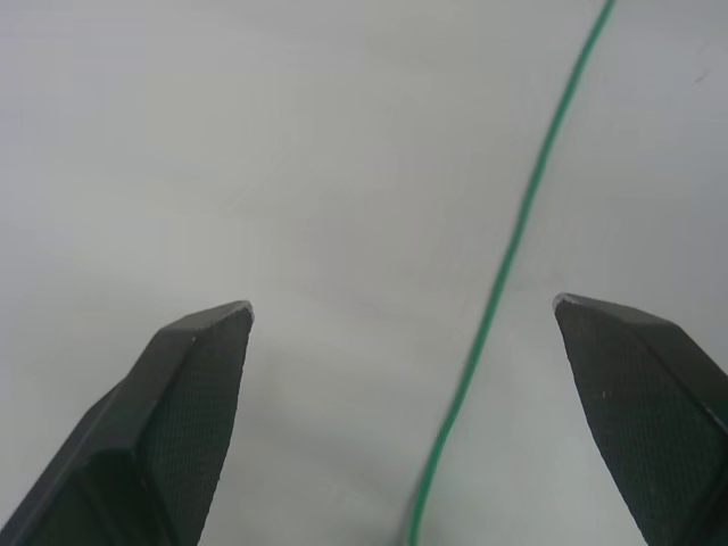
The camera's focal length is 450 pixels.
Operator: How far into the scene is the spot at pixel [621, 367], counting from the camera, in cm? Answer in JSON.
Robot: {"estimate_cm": 7.6}
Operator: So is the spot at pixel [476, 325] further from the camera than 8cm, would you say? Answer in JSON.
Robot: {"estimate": true}
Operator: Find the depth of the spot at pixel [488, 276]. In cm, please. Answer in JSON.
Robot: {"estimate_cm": 16.0}
